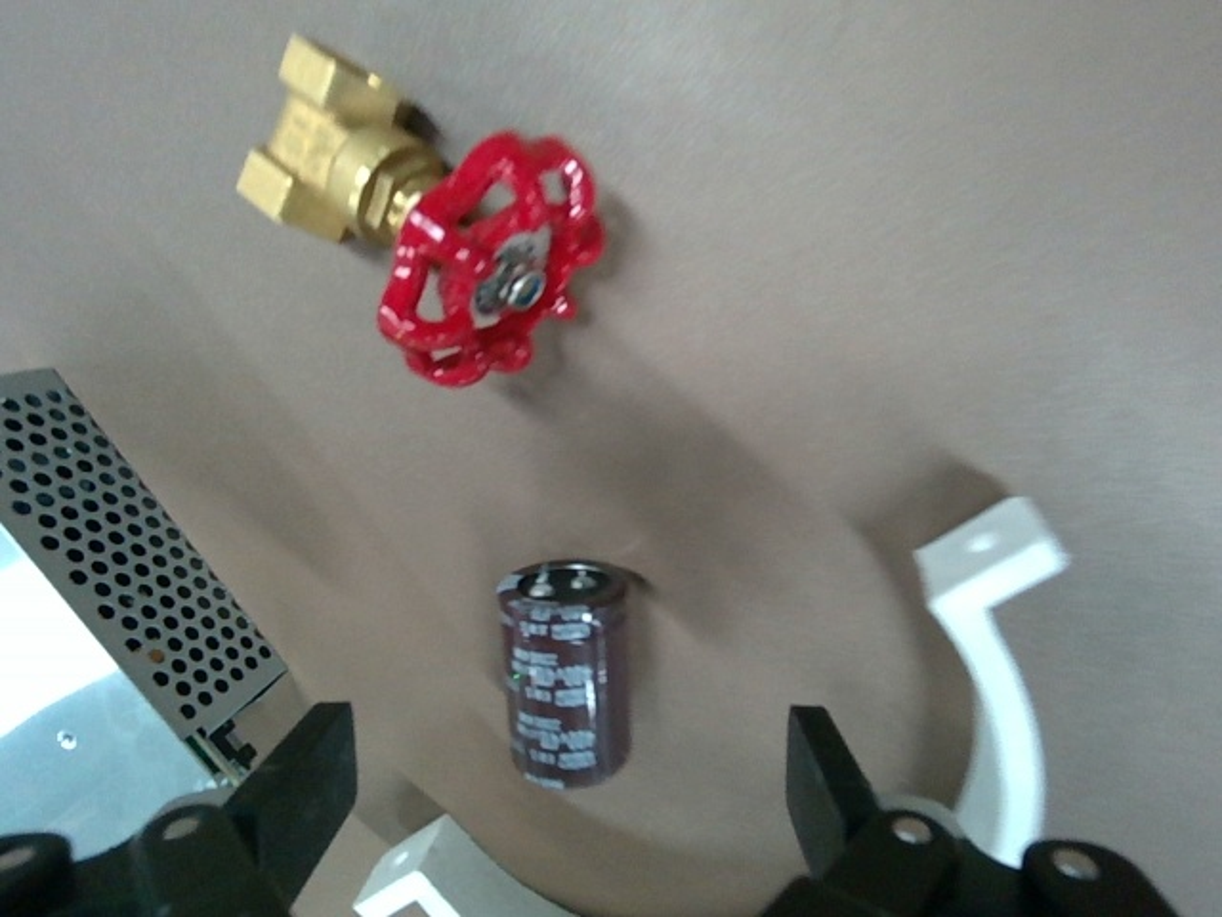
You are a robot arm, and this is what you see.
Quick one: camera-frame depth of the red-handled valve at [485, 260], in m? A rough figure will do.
Depth: 0.13 m.
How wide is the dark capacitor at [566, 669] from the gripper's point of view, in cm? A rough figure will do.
About 3 cm.
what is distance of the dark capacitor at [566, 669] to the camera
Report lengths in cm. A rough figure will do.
Maybe 16 cm.
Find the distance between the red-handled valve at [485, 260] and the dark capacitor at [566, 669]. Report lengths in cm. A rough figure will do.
They're about 9 cm apart.
